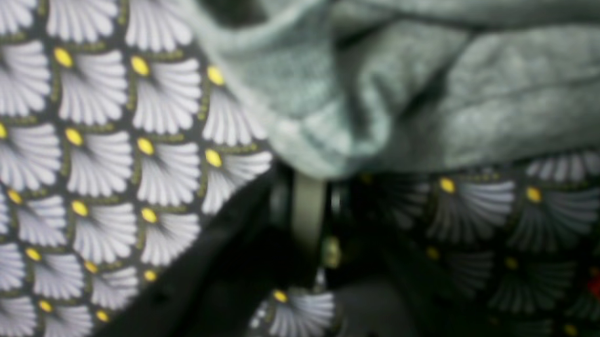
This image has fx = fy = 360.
**Question:** distance between the surface at (481, 143) and the spot at (465, 80)? Measure in cm.
**Answer:** 1.8 cm

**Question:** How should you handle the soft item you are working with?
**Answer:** Pinch a fold gently and lift slowly

**Question:** How far does the surface at (531, 74) sit from the surface at (279, 319)? Measure in cm.
**Answer:** 11.9 cm

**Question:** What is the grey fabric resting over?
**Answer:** It is over a dark surface with a white fan pattern.

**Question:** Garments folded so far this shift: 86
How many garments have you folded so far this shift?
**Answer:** 86 garments

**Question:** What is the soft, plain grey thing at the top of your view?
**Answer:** A piece of grey fabric

**Question:** Give the depth of the surface at (481, 143) relative to the camera. Measure in cm.
**Answer:** 10.0 cm

**Question:** How much farther off is the surface at (14, 195) than the surface at (519, 55)? Measure in cm.
**Answer:** 4.1 cm

